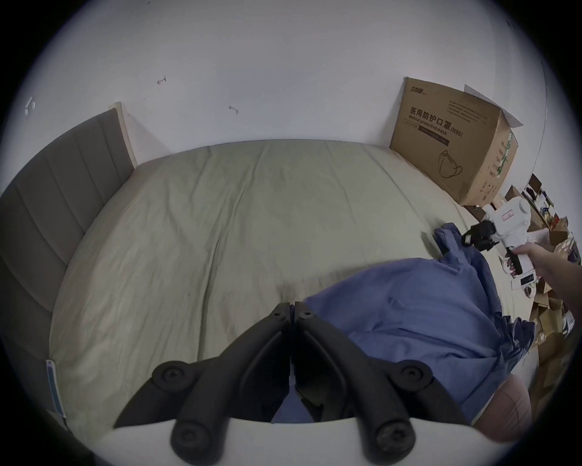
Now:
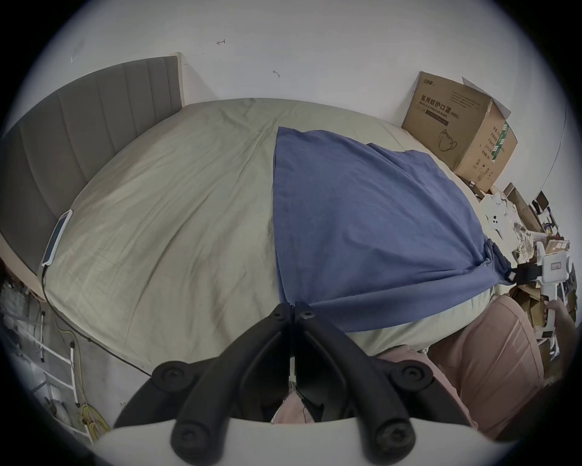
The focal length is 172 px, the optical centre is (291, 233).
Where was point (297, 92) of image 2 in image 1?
[262, 129]
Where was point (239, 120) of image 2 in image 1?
[181, 215]
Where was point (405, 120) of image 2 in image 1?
[392, 139]
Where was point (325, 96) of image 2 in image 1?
[297, 128]
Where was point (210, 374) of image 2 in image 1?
on the gripper
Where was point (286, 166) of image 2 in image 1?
hidden
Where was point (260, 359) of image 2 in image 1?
on the gripper
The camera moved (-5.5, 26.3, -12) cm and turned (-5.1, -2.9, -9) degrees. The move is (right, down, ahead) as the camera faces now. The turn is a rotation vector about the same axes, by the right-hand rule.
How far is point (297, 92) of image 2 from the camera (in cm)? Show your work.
Same point in image 1: (262, 129)
Lens distortion: too large to triangulate
Depth by eye ≈ 80.5 cm
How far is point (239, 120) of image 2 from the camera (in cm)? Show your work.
Same point in image 1: (181, 215)
Lens distortion: too large to triangulate
Depth by eye ≈ 47.8 cm
